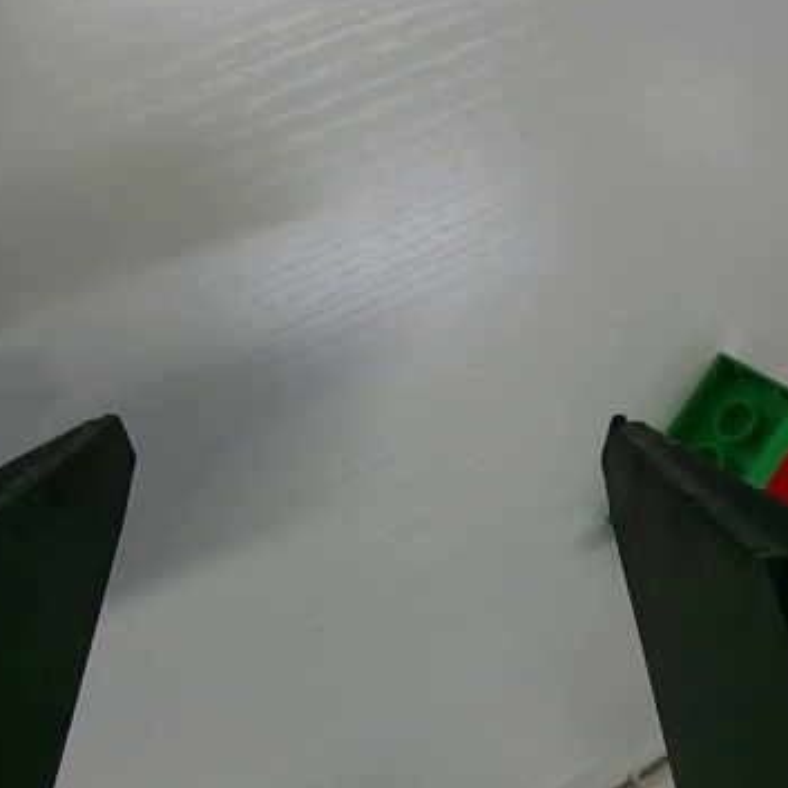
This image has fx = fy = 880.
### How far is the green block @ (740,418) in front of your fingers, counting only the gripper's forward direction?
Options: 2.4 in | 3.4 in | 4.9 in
2.4 in

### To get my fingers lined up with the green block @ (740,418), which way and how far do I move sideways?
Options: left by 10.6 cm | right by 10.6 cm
right by 10.6 cm

